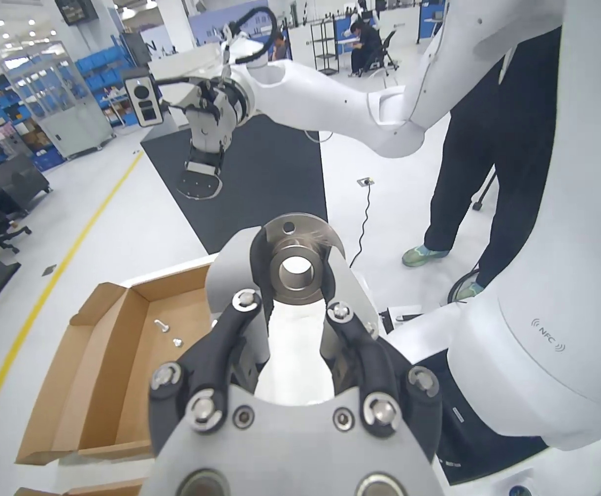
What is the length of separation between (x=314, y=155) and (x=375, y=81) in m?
4.205

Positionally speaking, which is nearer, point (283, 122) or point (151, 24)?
point (283, 122)

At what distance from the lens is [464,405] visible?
627mm

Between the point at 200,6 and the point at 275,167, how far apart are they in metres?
6.895

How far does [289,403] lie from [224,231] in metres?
1.086

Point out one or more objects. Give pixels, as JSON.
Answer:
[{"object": "grey metal flanged bushing", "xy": [294, 270]}]

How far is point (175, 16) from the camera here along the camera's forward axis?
4.801 m

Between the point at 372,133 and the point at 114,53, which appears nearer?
the point at 372,133

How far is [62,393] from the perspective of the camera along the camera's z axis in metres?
0.450

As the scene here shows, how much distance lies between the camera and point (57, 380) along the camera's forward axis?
463 millimetres

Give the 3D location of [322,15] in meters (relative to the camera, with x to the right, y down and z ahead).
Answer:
(0.521, -5.366, 5.265)

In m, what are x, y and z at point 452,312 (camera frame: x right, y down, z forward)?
(0.523, 0.221, 0.802)

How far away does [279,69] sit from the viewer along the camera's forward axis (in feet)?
1.262

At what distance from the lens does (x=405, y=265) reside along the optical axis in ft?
4.641

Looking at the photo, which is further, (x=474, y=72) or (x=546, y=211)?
(x=474, y=72)

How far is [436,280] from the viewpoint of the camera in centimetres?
130.8

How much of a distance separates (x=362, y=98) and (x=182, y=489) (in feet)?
1.743

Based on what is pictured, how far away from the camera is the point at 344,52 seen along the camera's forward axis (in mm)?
5043
